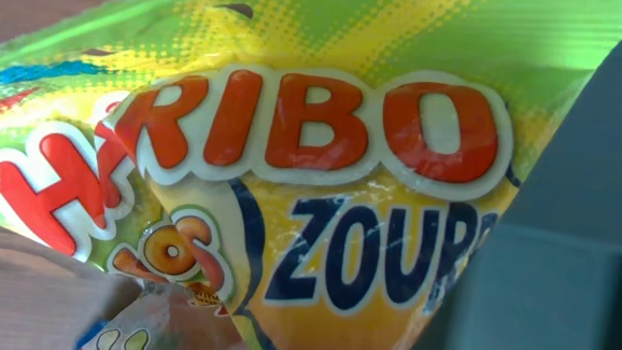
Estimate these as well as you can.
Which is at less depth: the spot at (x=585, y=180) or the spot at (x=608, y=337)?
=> The closer one is the spot at (x=585, y=180).
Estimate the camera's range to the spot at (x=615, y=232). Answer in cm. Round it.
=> The depth is 25 centimetres.
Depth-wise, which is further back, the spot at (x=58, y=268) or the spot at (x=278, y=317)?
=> It's the spot at (x=58, y=268).
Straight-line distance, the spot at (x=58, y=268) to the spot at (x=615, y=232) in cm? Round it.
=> Around 40 centimetres, point to point.
